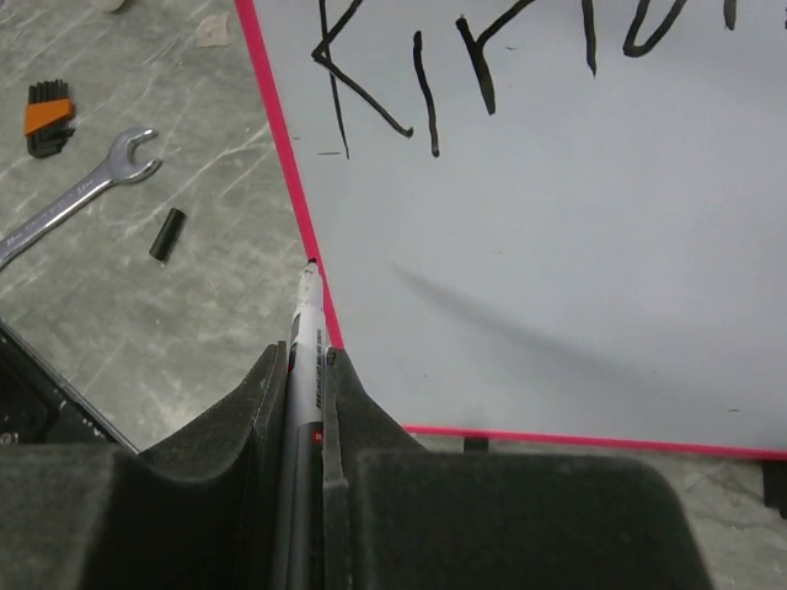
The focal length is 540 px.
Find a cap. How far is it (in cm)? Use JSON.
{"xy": [167, 234], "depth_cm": 41.1}
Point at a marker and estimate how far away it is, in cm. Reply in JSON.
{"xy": [306, 314], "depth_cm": 15.7}
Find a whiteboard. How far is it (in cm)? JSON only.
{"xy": [598, 271], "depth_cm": 21.8}
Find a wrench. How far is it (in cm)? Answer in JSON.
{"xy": [57, 212], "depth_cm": 45.3}
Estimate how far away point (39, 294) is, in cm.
44.4
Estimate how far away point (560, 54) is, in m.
0.172
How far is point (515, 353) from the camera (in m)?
0.254
